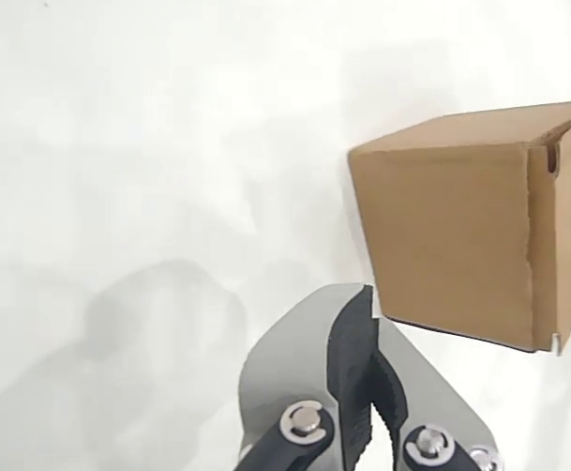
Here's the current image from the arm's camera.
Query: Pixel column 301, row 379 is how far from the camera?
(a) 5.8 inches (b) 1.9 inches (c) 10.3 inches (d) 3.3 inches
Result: (d) 3.3 inches
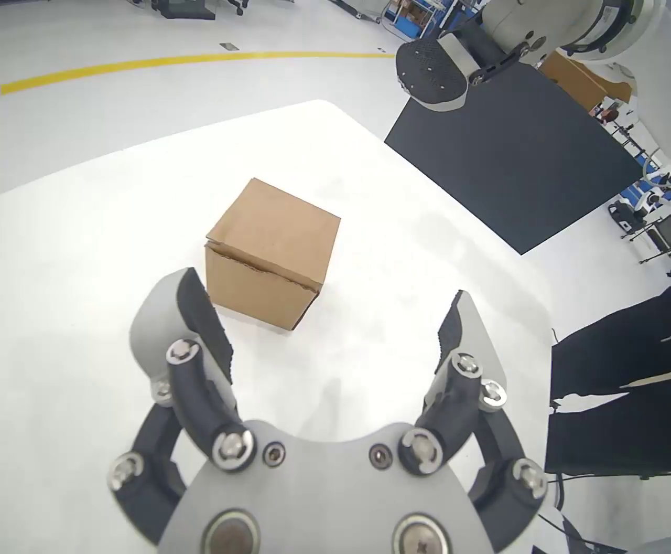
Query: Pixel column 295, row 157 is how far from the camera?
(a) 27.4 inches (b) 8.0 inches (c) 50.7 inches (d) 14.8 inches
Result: (d) 14.8 inches
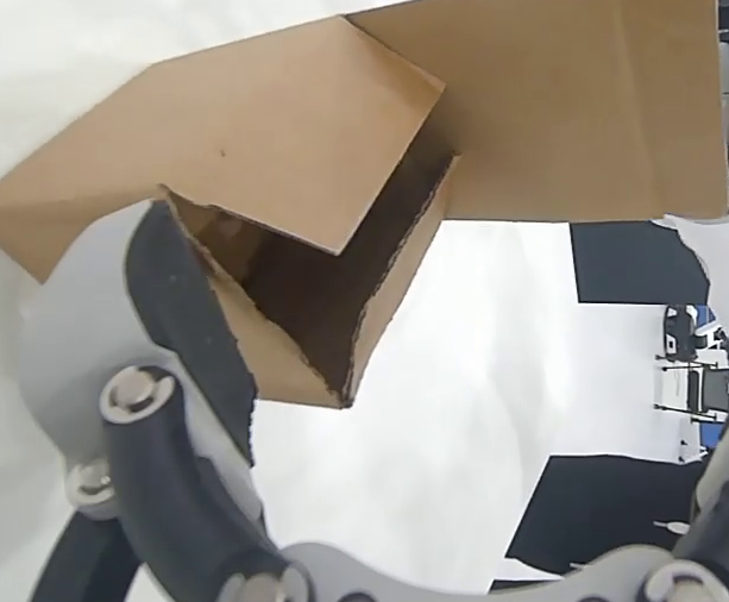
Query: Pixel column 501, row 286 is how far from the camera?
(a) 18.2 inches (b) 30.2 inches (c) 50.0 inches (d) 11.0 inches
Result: (a) 18.2 inches
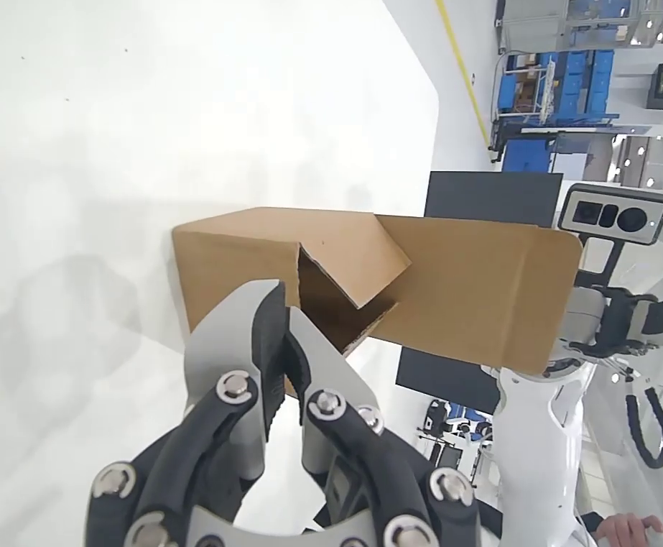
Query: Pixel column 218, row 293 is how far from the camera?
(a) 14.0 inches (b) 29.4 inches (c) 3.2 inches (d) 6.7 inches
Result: (d) 6.7 inches
